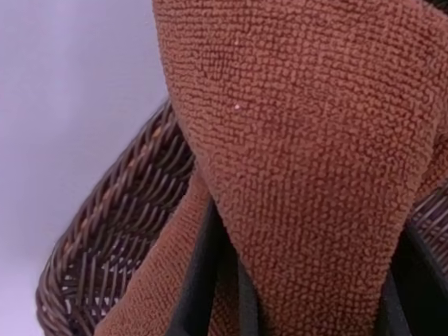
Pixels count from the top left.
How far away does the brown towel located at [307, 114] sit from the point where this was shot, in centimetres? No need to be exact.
9 centimetres.
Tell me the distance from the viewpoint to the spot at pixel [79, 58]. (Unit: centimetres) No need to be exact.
22 centimetres.
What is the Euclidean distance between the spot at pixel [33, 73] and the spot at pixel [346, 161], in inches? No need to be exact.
7 inches.
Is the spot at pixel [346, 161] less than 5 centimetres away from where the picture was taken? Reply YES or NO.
NO.
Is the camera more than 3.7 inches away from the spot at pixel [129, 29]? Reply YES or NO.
YES.
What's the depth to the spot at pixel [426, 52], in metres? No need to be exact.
0.08 metres.
